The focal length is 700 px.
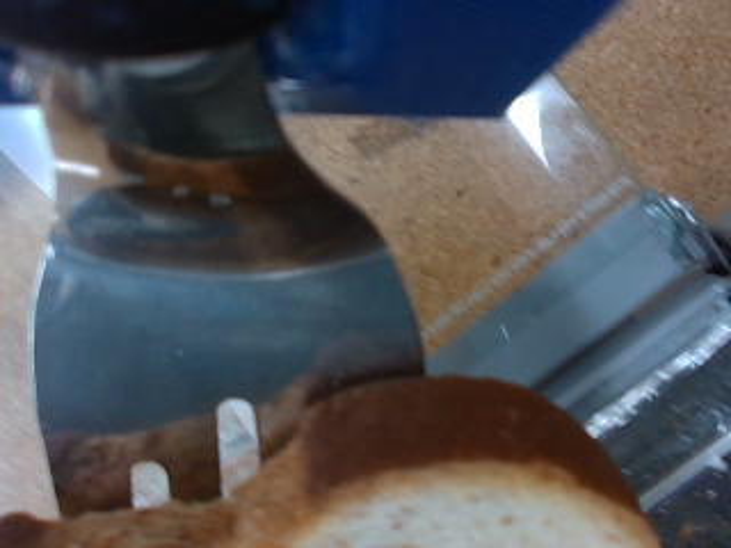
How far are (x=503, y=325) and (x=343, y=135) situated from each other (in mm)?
96

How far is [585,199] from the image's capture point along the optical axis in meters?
0.25

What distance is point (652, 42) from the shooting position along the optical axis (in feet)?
0.81

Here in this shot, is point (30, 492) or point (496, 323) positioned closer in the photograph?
point (496, 323)

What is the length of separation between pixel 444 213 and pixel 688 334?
3.96 inches

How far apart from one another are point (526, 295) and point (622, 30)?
0.12 metres

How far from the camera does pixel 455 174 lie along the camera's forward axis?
0.25 metres

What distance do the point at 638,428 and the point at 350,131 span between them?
13.4 centimetres

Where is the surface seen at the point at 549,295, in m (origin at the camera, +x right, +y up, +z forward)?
(0.046, -0.007, 0.185)

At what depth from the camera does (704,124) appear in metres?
0.25

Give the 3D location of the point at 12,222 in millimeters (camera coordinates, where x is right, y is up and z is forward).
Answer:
(-124, 17, 241)

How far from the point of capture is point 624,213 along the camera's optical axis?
0.18 m

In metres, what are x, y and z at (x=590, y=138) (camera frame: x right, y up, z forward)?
(0.076, 0.047, 0.248)

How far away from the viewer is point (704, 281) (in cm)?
17.4

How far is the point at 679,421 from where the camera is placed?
17.9 cm

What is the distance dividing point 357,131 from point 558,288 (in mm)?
96

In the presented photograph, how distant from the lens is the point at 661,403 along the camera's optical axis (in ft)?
0.56

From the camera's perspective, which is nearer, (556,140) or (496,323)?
(496,323)

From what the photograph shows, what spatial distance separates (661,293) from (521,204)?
3.07 inches

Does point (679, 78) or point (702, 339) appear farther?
point (679, 78)

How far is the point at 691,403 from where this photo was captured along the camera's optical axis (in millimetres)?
173
